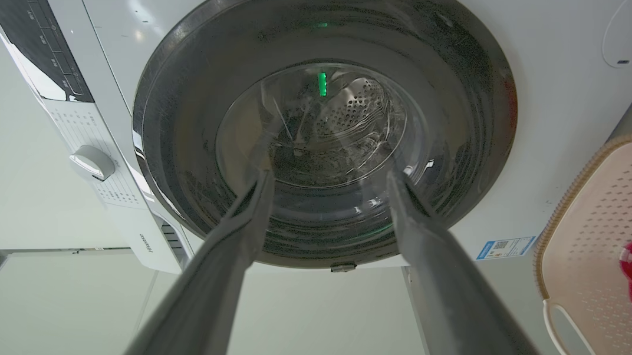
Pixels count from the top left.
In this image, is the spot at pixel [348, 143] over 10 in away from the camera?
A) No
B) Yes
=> B) Yes
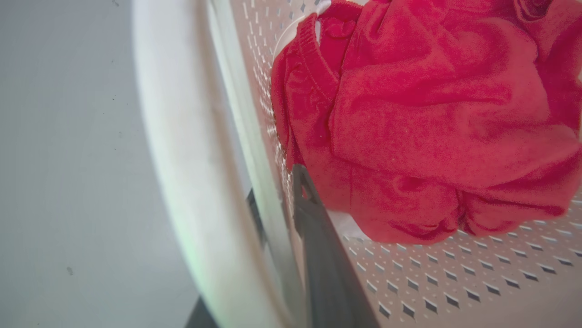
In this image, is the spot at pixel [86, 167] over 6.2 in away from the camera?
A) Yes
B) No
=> A) Yes
